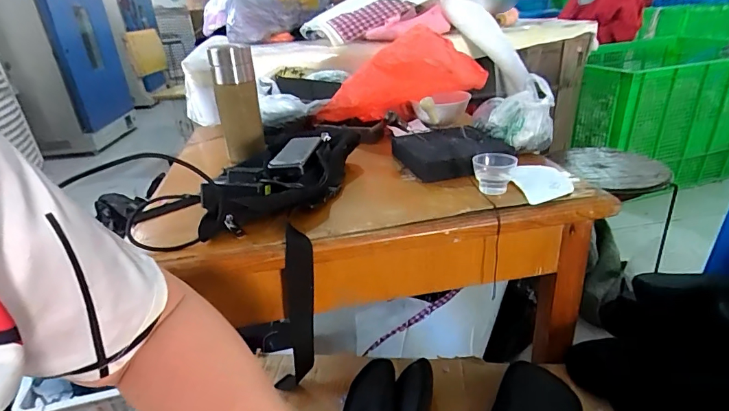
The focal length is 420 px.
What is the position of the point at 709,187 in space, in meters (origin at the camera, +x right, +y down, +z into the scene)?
(1.351, -0.069, 1.656)

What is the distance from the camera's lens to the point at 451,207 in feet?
1.753

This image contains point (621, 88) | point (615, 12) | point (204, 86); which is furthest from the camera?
point (615, 12)

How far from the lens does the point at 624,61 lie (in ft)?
7.704

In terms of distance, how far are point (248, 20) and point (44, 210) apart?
3.655 ft

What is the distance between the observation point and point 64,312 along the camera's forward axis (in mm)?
238

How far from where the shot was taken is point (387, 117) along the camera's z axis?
677mm

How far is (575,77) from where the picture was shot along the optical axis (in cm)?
122.0

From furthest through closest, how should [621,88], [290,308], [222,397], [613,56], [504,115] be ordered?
[613,56]
[621,88]
[504,115]
[290,308]
[222,397]

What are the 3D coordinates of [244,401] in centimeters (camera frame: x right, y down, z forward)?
(-8.1, 13.2, 28.5)

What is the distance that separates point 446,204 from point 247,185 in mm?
252

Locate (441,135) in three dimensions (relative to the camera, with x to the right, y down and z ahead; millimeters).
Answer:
(130, -117, 713)

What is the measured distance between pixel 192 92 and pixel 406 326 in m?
0.742

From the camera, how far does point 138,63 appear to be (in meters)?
2.385

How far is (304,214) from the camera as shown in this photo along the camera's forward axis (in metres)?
0.532

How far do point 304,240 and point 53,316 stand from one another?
28.5 cm

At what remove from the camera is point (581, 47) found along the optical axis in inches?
44.96

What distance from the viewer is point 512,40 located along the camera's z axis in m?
1.111

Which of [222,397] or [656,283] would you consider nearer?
[222,397]

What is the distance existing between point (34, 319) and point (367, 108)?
2.199ft

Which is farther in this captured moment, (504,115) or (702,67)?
(702,67)

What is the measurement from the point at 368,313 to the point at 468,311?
0.953ft

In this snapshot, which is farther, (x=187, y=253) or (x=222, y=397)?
(x=187, y=253)
